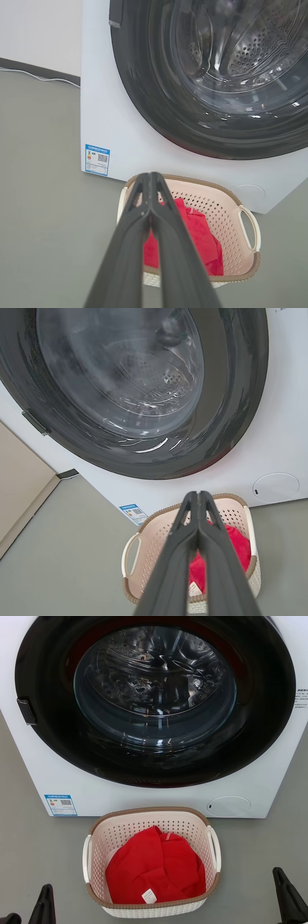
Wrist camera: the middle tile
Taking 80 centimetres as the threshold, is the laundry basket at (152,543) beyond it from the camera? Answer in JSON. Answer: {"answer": false}
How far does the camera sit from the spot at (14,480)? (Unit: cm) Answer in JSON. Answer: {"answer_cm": 146.3}
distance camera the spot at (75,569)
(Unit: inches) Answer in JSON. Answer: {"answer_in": 33.8}
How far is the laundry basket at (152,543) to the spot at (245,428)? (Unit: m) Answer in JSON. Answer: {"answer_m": 0.385}
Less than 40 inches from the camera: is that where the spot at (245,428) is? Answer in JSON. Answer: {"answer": true}
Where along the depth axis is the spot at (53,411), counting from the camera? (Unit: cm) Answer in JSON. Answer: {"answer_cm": 50.9}
